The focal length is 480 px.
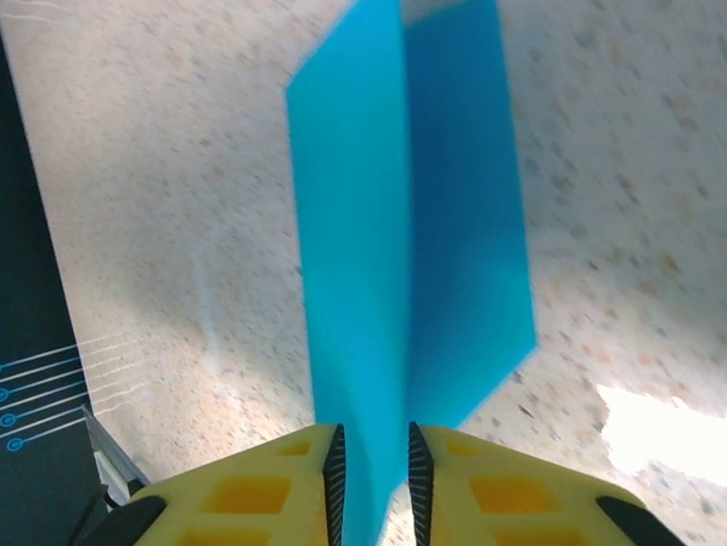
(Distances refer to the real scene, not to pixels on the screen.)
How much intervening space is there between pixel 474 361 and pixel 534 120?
0.071 metres

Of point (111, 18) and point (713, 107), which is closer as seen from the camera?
point (713, 107)

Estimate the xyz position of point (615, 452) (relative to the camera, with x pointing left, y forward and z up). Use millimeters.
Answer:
(-64, 120, -46)

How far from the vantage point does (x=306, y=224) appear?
193 mm

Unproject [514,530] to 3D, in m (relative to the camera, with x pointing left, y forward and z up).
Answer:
(-0.018, 0.057, -0.031)

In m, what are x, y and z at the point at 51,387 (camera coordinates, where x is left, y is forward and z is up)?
(0.430, 0.657, -0.158)

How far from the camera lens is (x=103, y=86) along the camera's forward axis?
334 mm

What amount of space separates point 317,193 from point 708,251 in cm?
12.7

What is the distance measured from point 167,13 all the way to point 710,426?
28.0 centimetres

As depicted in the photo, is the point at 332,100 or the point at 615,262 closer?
the point at 615,262

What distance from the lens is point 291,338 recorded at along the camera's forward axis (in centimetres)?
22.2

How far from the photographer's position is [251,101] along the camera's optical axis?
0.669 ft

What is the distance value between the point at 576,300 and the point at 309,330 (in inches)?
4.75

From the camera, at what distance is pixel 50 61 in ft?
1.385

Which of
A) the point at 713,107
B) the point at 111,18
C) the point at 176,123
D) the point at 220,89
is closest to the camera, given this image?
the point at 713,107

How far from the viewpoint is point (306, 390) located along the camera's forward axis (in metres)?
0.223

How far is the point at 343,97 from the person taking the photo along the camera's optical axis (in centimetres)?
16.0

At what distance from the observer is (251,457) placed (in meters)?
0.075

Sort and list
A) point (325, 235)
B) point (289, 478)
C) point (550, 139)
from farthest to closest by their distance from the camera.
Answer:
point (325, 235) → point (550, 139) → point (289, 478)

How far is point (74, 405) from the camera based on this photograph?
679mm

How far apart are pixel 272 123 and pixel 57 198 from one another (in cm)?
43.6

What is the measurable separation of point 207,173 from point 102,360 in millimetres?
381
